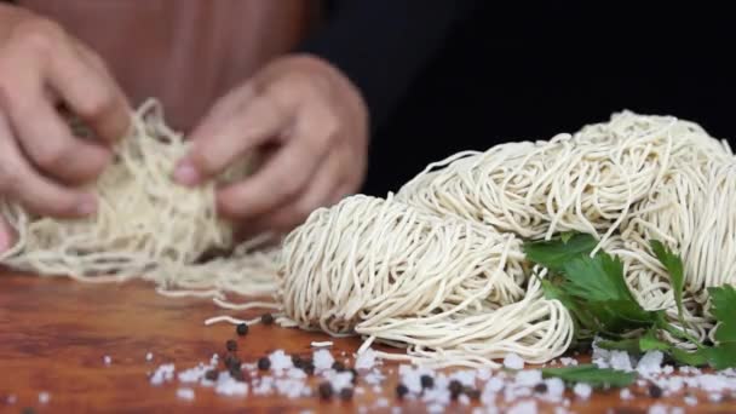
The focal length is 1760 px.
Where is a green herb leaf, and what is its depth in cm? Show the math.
Location: (591, 375)
Edge pixels: (542, 372), (633, 379)
Size in the image = sqrt((633 - 542)**2 + (379 - 372)**2) = 91 px
Real size ~ 3.7 cm
Distance = focal length * real size / size in the image = 1760 * 3.7 / 91 = 71.6 cm
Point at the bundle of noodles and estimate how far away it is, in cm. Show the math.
Location: (559, 177)
Edge pixels: (400, 199), (719, 145)
Size in the image = sqrt((719 - 400)**2 + (199 - 145)**2) = 324 px
Real size ~ 14.6 cm
Distance = focal length * real size / size in the image = 1760 * 14.6 / 324 = 79.3 cm
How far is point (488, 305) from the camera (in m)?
0.780
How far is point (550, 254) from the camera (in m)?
0.778
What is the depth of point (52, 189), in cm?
95.5
